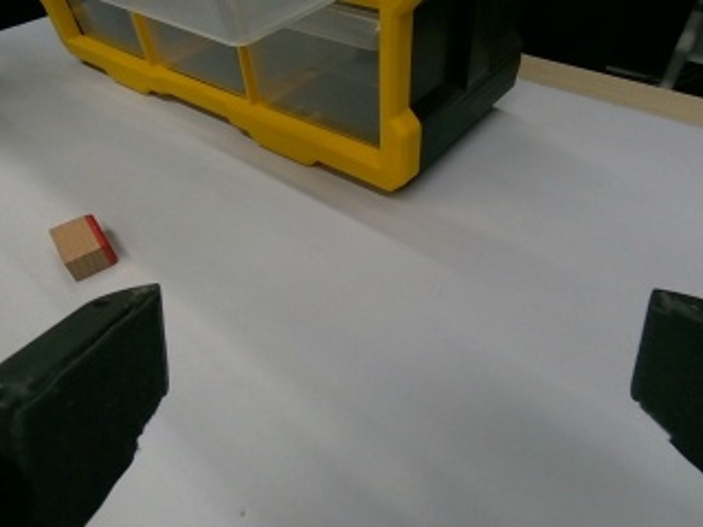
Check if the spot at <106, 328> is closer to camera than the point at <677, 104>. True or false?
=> true
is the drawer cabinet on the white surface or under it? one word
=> on
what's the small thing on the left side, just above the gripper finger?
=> a small wooden block
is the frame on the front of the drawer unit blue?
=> No, the frame on the front of the drawer unit is yellow.
